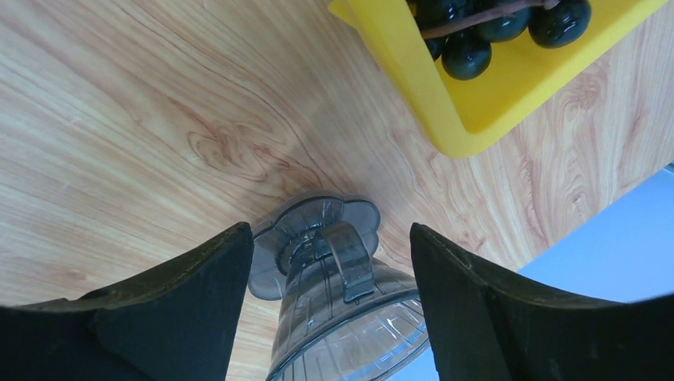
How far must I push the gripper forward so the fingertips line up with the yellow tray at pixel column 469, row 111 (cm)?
2.4
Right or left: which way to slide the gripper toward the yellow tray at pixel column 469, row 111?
right
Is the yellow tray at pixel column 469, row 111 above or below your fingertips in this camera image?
above
